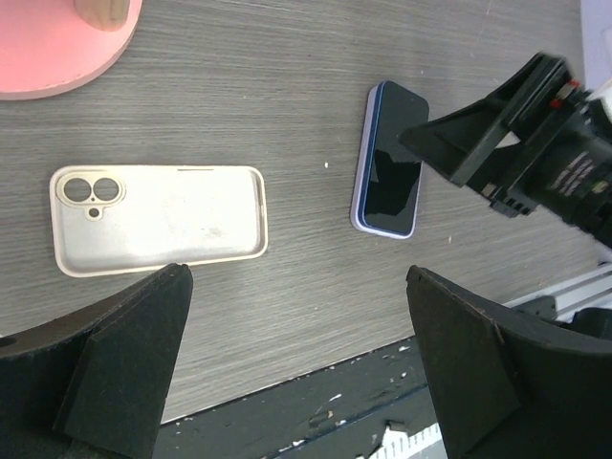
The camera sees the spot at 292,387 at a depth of 33.6 cm.
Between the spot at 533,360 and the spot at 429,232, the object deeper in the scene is the spot at 429,232.
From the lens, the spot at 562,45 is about 57.0 cm away.
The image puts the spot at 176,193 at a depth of 28.8 cm.
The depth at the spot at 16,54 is 21.8 cm.
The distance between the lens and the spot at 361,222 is 36.1 cm.
